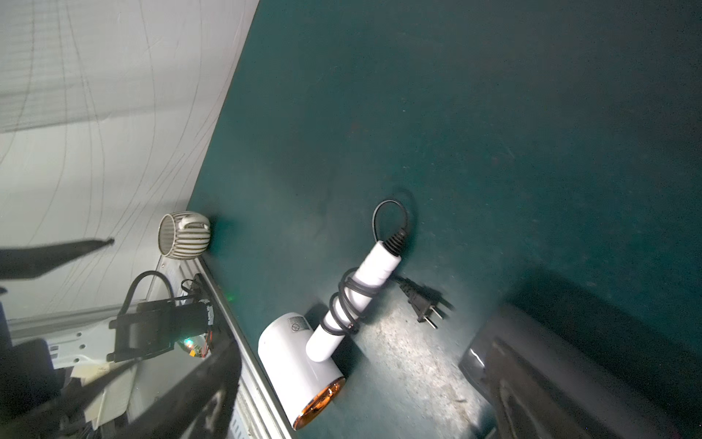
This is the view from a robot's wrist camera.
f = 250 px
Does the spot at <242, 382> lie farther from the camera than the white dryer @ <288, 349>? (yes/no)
yes
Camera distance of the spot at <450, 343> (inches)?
It's 10.6 in away.
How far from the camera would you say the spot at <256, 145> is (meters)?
0.523 m, roughly.
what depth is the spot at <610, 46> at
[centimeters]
About 22.2 cm.
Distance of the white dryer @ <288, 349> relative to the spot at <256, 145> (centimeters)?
38.3 cm or so.
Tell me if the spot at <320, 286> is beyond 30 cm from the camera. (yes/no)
yes
